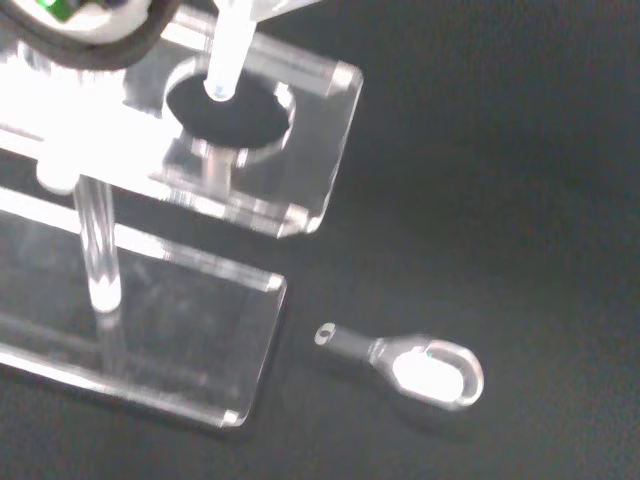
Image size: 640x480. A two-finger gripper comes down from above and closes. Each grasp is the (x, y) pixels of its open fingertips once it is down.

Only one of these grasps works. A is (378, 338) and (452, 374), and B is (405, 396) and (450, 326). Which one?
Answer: B

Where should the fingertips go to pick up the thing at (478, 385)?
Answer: [[418, 391], [441, 333]]

